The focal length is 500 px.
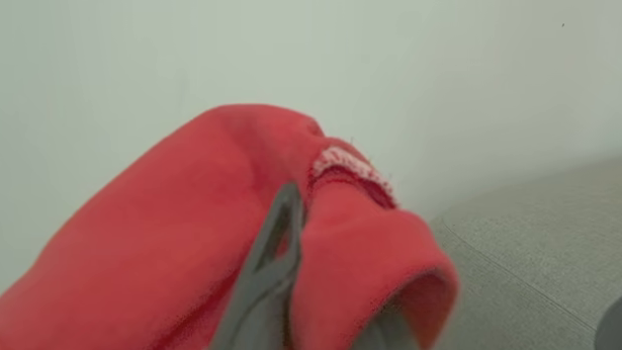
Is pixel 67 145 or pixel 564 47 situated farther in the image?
pixel 564 47

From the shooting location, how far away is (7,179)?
1.614 ft

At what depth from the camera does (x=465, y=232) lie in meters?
0.607

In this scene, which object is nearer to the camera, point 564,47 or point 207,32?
point 207,32

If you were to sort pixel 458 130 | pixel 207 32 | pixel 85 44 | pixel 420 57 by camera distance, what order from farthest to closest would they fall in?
pixel 458 130 → pixel 420 57 → pixel 207 32 → pixel 85 44

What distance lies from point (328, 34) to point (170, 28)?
19.5cm

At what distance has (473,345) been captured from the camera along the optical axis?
1.852ft

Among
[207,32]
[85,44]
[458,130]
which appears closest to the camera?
[85,44]

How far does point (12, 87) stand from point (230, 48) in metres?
0.222

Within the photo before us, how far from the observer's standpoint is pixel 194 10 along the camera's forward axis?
51.6cm

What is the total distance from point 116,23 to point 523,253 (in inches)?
19.60

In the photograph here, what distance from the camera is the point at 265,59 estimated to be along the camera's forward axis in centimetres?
57.8

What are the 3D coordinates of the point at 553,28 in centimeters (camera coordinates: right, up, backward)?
(39.8, 24.0, -80.3)

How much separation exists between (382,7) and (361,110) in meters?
0.139

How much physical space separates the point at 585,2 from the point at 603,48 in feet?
0.376

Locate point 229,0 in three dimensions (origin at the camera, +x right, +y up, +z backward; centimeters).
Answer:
(-9.0, 19.0, -53.0)

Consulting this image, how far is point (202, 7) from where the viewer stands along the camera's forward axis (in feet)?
1.704

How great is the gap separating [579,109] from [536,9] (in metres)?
0.252

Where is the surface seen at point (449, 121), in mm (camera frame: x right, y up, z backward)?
(215, 82, -771)

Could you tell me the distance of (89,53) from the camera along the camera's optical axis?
1.583 ft

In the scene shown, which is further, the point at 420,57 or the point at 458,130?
the point at 458,130

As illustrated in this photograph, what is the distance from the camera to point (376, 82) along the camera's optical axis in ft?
2.206

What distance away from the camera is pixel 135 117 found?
1.740 feet
